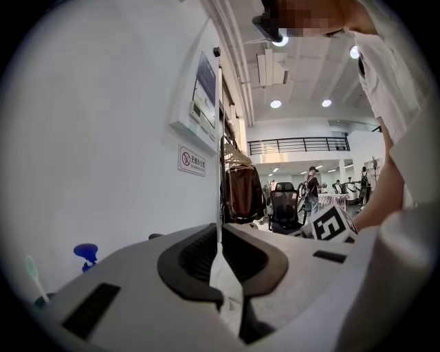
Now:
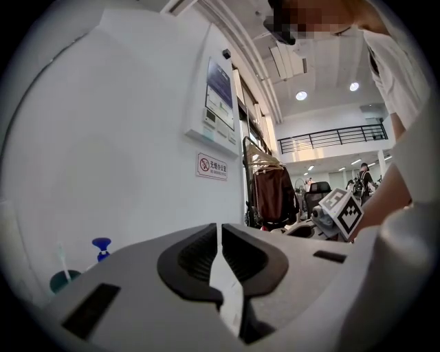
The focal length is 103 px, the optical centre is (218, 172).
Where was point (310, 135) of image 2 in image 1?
[278, 141]
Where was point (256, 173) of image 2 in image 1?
[228, 171]
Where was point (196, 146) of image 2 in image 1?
[179, 138]
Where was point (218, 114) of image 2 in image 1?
[202, 109]
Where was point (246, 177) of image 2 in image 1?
[222, 174]
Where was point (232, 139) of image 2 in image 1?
[212, 136]
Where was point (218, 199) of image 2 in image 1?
[197, 195]
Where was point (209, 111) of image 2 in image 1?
[195, 105]
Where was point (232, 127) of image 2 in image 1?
[213, 124]
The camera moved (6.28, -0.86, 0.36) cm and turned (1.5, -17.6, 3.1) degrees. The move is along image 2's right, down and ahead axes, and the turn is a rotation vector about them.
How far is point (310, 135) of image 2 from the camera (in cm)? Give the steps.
In image 1: (278, 141)
Lens distortion: too large to triangulate
Estimated depth ≈ 389.0 cm
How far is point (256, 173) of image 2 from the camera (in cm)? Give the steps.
In image 1: (228, 171)
Lens distortion: small
With the camera's turn undone = (228, 171) rotated by (-1.5, 17.6, -3.1) degrees = (262, 172)
Disparity in x = 262 - 256 = 6 px, too small to triangulate
Estimated depth ≈ 137.7 cm
